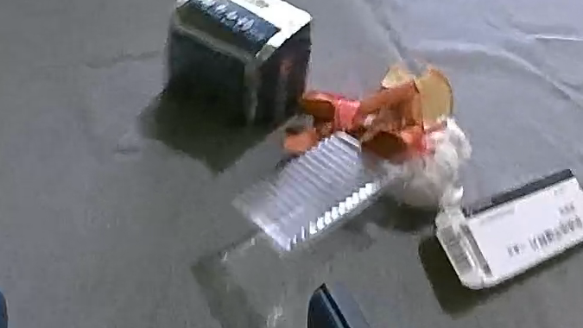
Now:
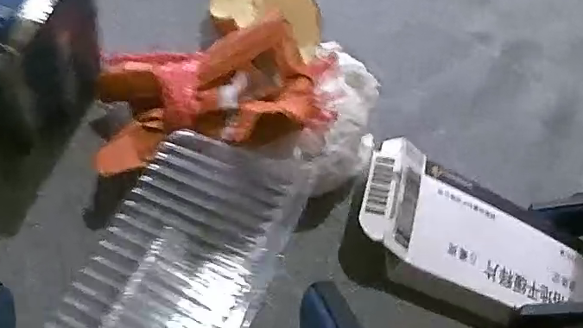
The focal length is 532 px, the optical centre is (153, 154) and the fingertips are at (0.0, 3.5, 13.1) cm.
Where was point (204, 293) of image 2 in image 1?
[315, 230]
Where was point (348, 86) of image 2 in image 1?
[449, 141]
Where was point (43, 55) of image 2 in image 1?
[272, 71]
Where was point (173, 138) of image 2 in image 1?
[334, 137]
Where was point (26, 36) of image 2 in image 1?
[267, 54]
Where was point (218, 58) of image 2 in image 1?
[371, 100]
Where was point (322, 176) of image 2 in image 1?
[416, 190]
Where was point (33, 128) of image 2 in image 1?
[252, 115]
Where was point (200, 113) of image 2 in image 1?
[351, 128]
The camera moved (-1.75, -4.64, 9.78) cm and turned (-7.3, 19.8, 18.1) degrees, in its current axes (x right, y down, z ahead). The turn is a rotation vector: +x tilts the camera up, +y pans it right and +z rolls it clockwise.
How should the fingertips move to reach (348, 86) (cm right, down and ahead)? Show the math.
In image 1: (449, 141)
Lens distortion: too large to triangulate
Depth by eye ≈ 16.6 cm
Right of the camera ≈ 6.4 cm
Down from the camera ≈ -2.2 cm
Offset = (right, down, depth) - fingertips = (6.4, -2.2, 16.6) - (0.0, 3.5, 13.1) = (6.4, -5.7, 3.5) cm
If I closed now, would that point be between the fingertips? no
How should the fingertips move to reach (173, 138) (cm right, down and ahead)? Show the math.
In image 1: (334, 137)
Lens distortion: small
With the camera's turn undone = (334, 137) rotated by (7.3, -19.8, -18.1) degrees = (124, 46)
Disparity in y = 46 - 138 = -92 px
Pixels from centre = 46 - 154 = -108 px
Depth = (focal length × move down - pixels from centre × move ahead) / disparity = (532 × (-4.64) - (-108) × 9.78) / (-92) = (-2468.48 - (-1056.24)) / (-92) = -1412.24 / (-92) = 15.4 cm
Right of the camera = (x - centre x) × depth / focal length = (173 - 153) × 15.4 / 532 = 0.6 cm
Down from the camera = (y - centre y) × depth / focal length = (138 - 154) × 15.4 / 532 = -0.5 cm
Offset = (right, down, depth) - fingertips = (0.6, -0.5, 15.4) - (0.0, 3.5, 13.1) = (0.6, -4.0, 2.3) cm
If I closed now, would that point be between the fingertips? no
